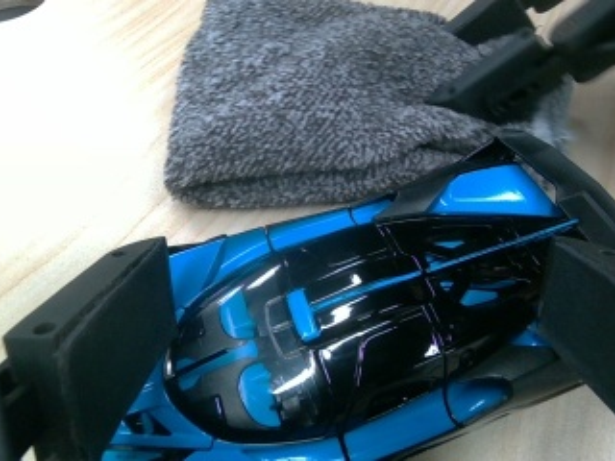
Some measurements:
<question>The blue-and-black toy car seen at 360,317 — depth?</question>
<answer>Approx. 8.8 cm.</answer>
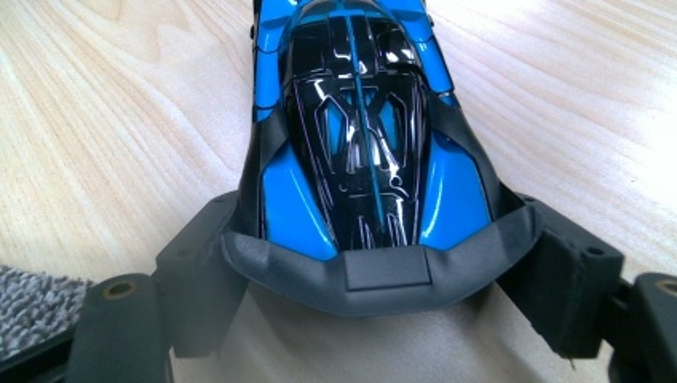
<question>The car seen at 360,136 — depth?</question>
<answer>Approx. 9.0 cm.</answer>
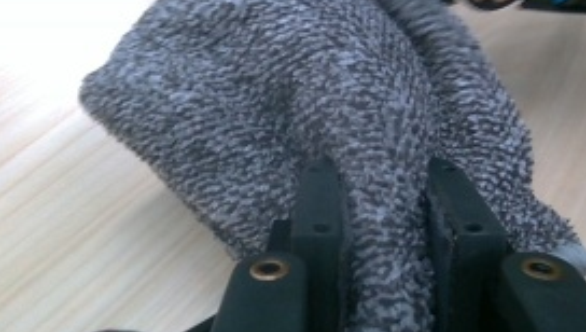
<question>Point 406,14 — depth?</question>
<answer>Approx. 11.3 cm.</answer>
